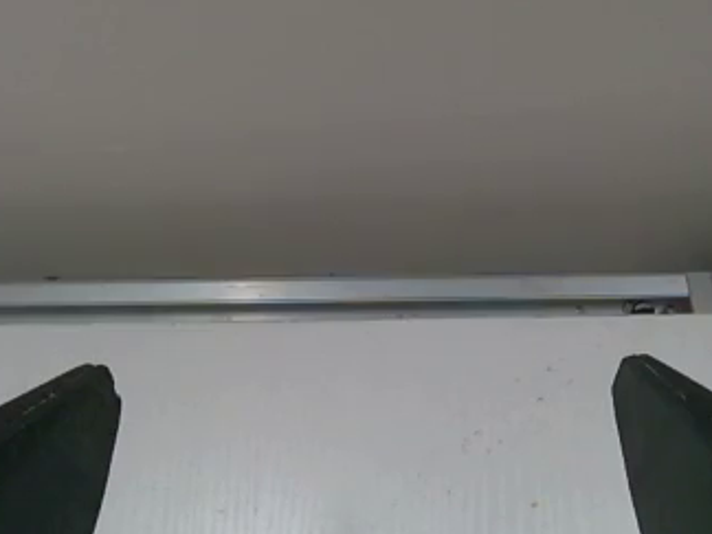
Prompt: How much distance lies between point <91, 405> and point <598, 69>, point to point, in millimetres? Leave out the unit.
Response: 216

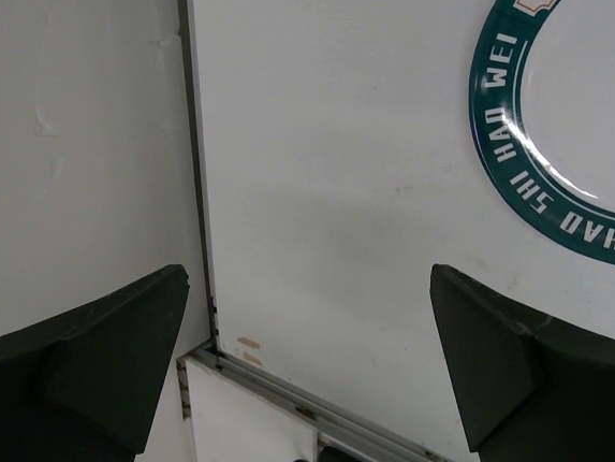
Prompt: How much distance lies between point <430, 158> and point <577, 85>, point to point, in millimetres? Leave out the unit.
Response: 90

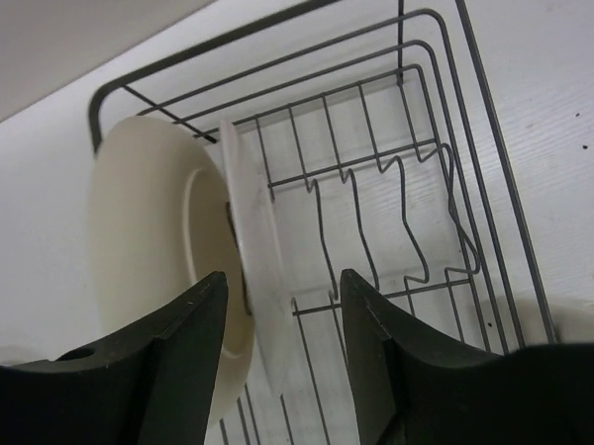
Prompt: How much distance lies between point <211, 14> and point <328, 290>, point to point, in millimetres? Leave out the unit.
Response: 280

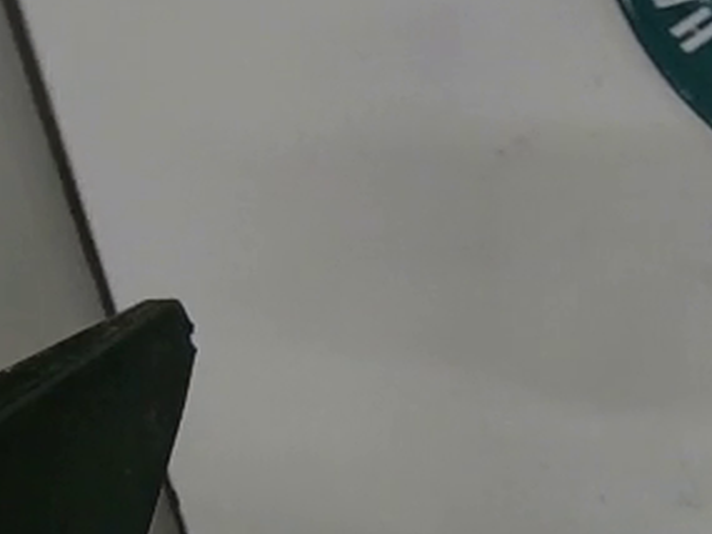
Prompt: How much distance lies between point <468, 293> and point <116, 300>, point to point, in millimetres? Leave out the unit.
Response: 178

